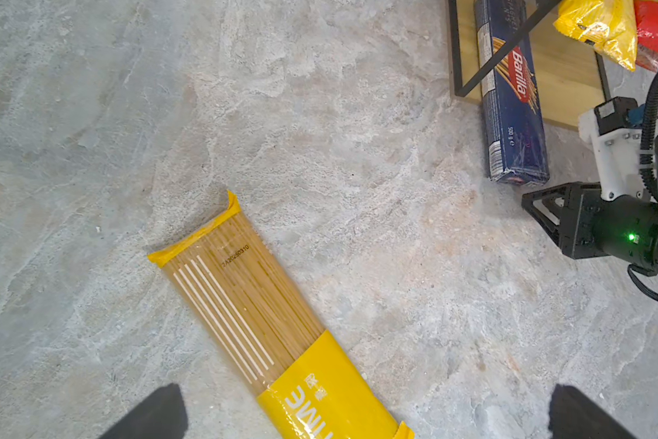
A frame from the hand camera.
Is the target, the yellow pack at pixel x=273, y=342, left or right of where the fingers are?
left
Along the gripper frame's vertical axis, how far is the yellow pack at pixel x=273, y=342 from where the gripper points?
Down 184 millimeters
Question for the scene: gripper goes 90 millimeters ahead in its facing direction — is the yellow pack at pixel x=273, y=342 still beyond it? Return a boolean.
True
